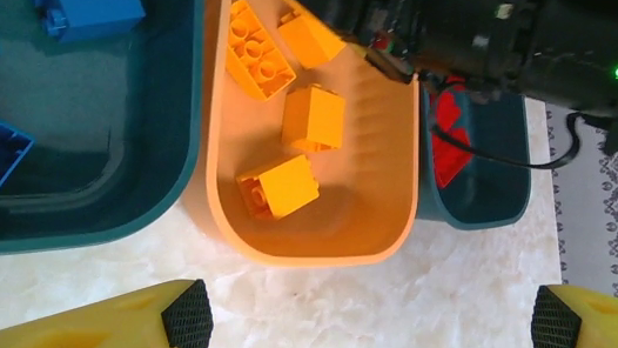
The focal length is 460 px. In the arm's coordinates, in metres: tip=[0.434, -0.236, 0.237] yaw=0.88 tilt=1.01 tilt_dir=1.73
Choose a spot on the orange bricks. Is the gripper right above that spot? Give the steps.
Orange bricks: pixel (310, 118)
Where the gripper would land: (73, 267)
Error right in the image ≈ 0.123 m
Error up in the image ≈ 0.099 m
Image right, in the arm's axes = (cos(yaw), sin(yaw)) = (cos(0.88), sin(0.88)) = (0.637, 0.771)
Image up, in the arm's axes = (-sin(yaw), cos(yaw)) = (-0.771, 0.637)
Move = error right × image right + error up × image up = 0.123 × (0.637, 0.771) + 0.099 × (-0.771, 0.637) = (0.002, 0.158) m
Goal = tip + move = (0.434, -0.236) + (0.002, 0.158) = (0.436, -0.078) m
Length of the move = √(0.002² + 0.158²) = 0.158 m
Lined up (within 0.02 m)? 0.158 ≥ 0.02, so no
